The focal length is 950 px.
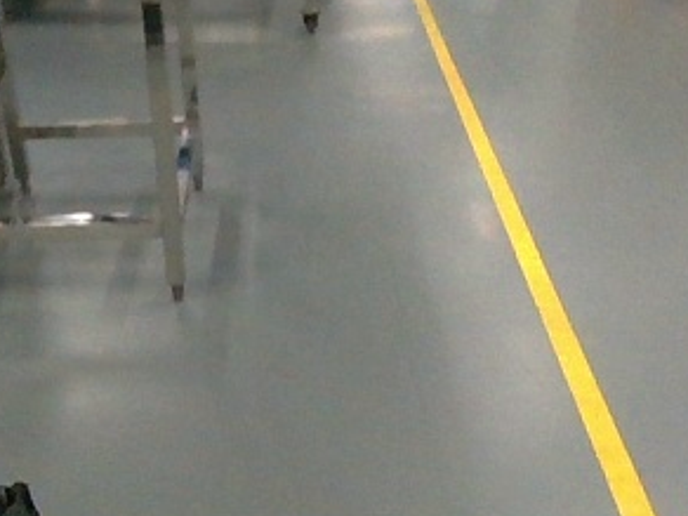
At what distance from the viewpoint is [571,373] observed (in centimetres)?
183.6

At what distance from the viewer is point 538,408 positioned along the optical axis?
5.689 feet

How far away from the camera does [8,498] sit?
91 mm

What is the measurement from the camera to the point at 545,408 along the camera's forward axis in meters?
1.735

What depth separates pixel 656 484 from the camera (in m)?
1.559

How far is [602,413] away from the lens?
1.724 metres

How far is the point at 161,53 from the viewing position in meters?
1.776
